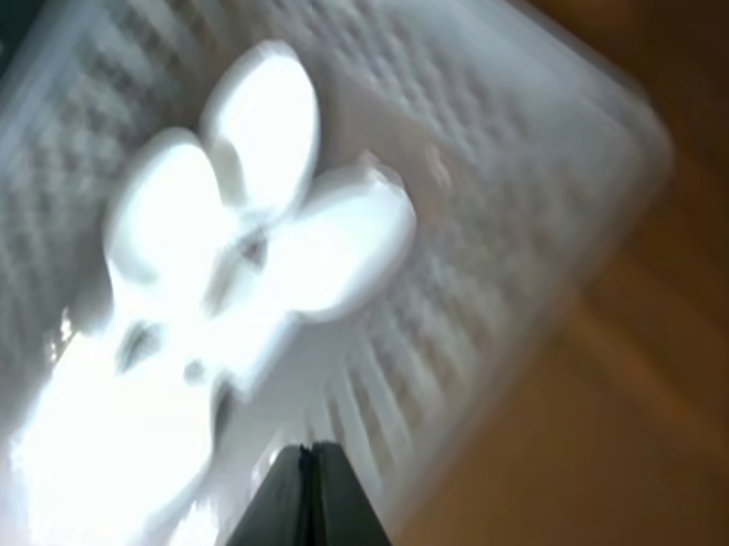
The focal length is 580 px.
Query: I want to know how far pixel (249, 307) is from the camera. Roughly is fine. Don't use digits.
Result: eight inches
Query: Based on this photo, what's the distance between pixel (337, 325) and pixel (387, 525)? Roughly is fine. Don't use digits.
Result: three inches
Query: What's the as-the-crow-flies distance from pixel (144, 530) to pixel (45, 59)? Roughly is fine. Don't use digits.
Result: seven inches
Query: Distance from pixel (249, 307) to pixel (316, 139)? Roughly is fine. Don't use digits.
Result: three inches
Query: In this picture, how far from the camera is pixel (316, 139)? Roughly is fine. Don't use digits.
Result: eight inches
Query: distance camera pixel (144, 530)
Roughly is fine. Don't use digits.
Result: nine inches
Query: Can you tell me whether pixel (45, 59) or pixel (387, 525) is closer to the camera?
Result: pixel (45, 59)
